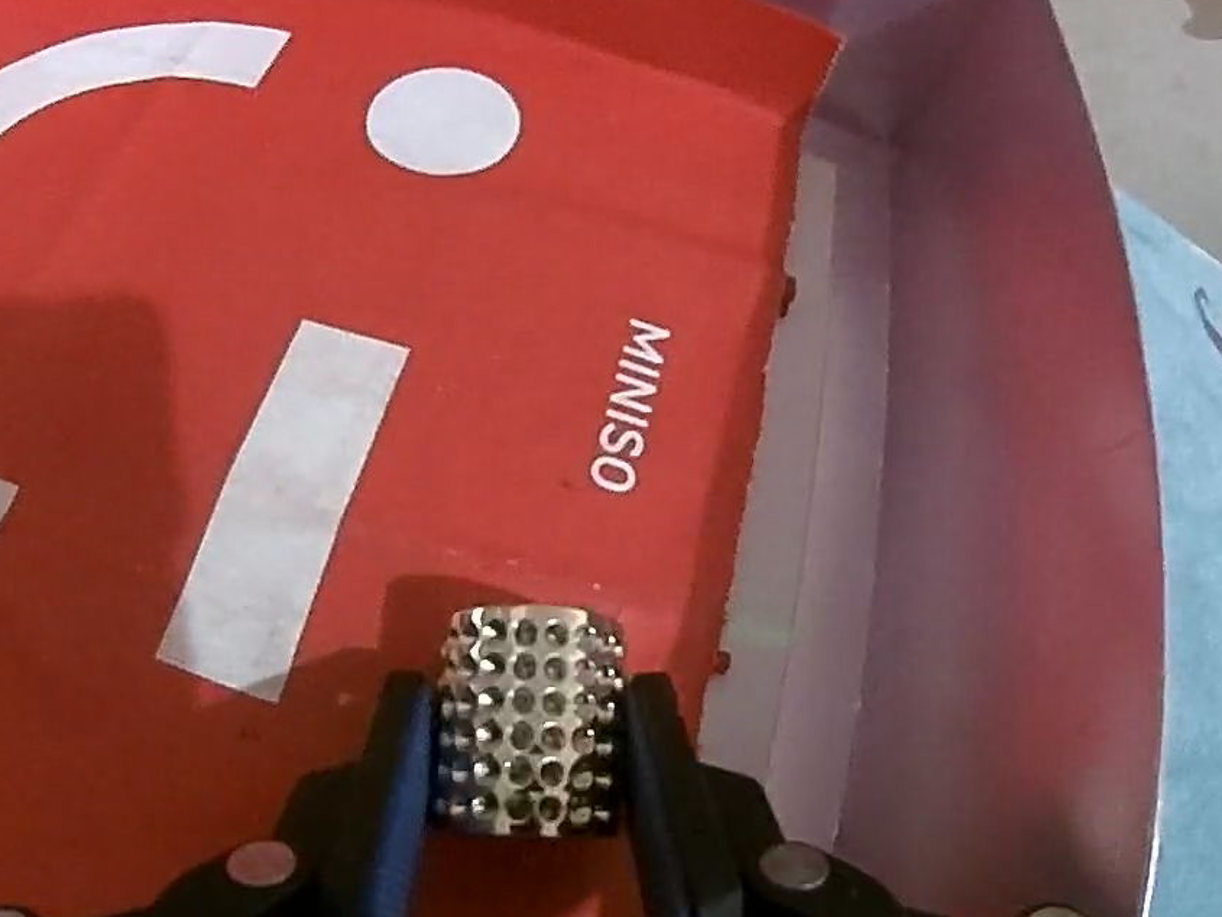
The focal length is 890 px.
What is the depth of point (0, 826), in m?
0.110
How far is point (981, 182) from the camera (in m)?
0.150
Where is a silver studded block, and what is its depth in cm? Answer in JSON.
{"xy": [527, 732], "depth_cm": 10.6}
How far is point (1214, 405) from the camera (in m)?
0.199
